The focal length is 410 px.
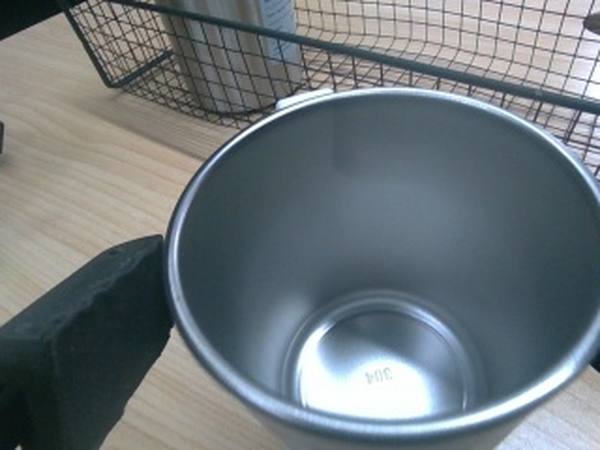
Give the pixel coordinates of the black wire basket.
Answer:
(497, 85)

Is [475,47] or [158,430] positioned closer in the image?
[158,430]

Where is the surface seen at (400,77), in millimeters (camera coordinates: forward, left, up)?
(296, -74, 109)

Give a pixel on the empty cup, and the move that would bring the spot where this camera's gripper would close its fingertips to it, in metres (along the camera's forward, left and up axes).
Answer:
(385, 282), offset (0.021, -0.011, -0.012)

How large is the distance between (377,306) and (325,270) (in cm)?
2.4

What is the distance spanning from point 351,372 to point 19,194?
0.256 m

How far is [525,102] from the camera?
255mm

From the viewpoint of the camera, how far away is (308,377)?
12.2 cm

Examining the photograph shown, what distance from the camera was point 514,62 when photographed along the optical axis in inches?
11.49

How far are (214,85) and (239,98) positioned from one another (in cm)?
1.8

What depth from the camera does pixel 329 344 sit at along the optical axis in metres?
0.130

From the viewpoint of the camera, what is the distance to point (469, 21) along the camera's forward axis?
342 mm

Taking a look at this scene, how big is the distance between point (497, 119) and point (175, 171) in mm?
216

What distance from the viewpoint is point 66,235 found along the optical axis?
0.241 meters

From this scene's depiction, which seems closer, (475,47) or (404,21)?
(475,47)

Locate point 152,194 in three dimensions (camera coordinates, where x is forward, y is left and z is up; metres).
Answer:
(0.253, 0.088, 0.019)

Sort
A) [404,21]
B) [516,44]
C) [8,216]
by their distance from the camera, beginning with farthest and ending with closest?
[404,21]
[516,44]
[8,216]

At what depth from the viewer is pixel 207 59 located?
10.36 inches

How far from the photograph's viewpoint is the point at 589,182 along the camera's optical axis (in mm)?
72
